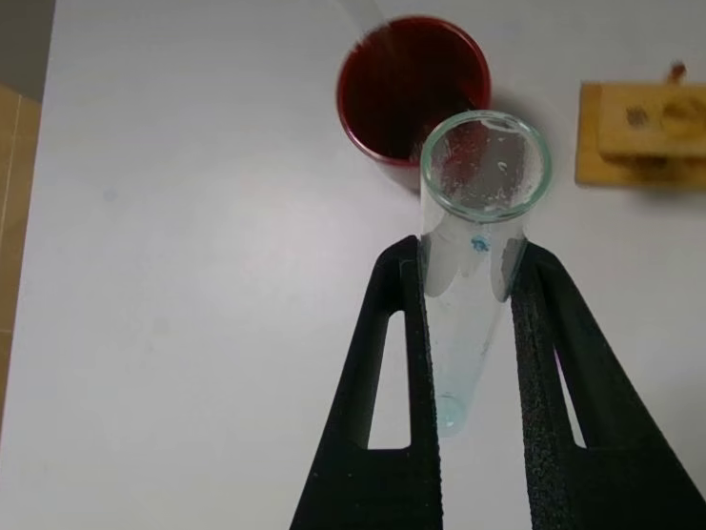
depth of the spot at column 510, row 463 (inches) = 14.9
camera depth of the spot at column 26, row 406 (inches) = 18.6
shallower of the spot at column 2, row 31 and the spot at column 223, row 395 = spot at column 223, row 395
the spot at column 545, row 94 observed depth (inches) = 15.7
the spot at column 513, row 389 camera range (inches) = 15.1
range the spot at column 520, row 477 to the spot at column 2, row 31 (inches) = 32.5
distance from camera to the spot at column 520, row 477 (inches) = 14.8
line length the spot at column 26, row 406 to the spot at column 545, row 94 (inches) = 17.0
